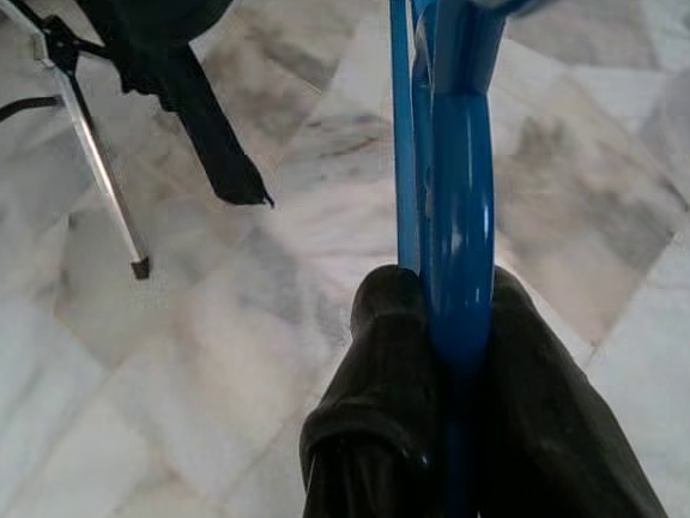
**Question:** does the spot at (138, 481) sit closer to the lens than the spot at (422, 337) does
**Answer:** no

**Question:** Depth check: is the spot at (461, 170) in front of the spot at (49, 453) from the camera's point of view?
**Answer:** yes

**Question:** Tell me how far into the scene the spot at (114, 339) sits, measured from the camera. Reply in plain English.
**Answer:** Approximately 0.804 metres.

